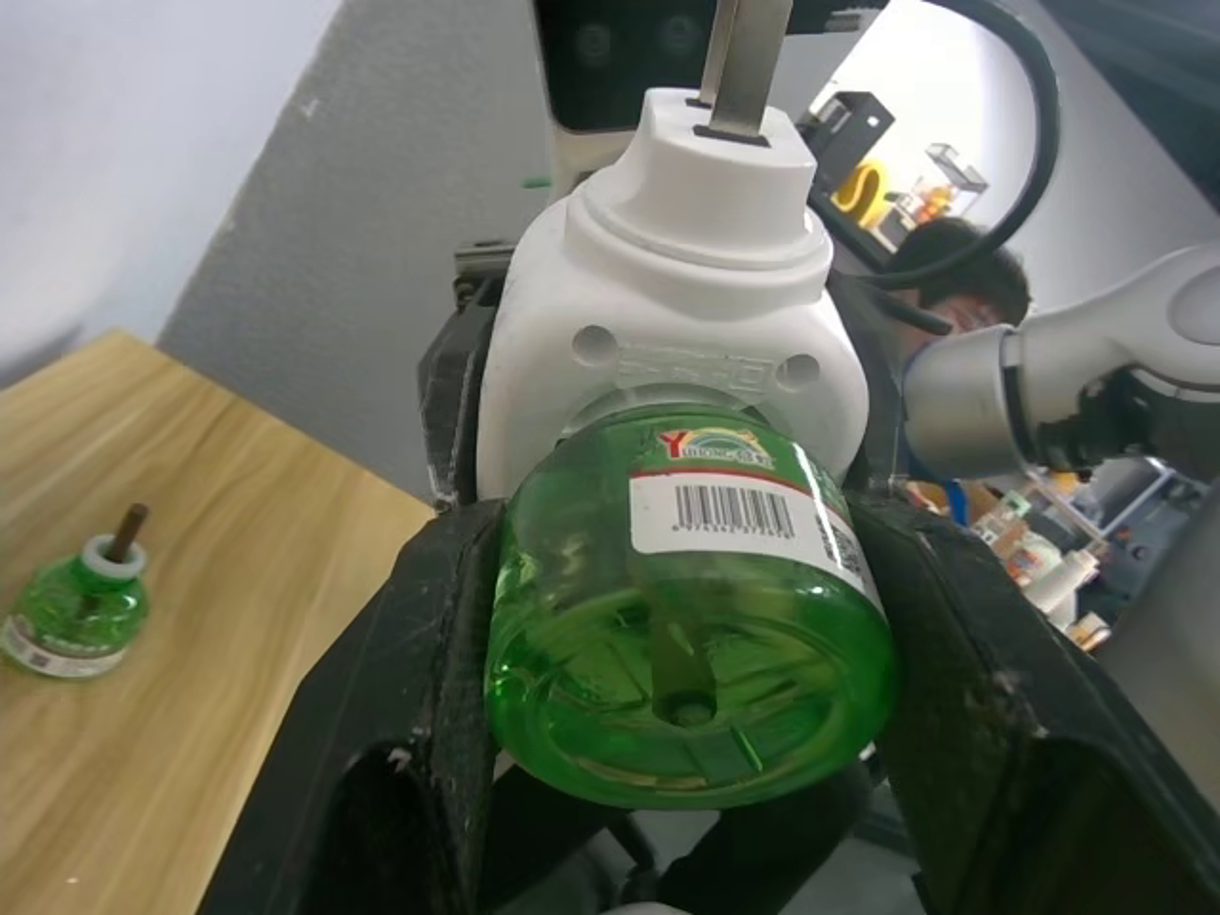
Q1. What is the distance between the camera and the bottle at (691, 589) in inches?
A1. 2.7 inches

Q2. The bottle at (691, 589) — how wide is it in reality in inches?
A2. 1.5 inches

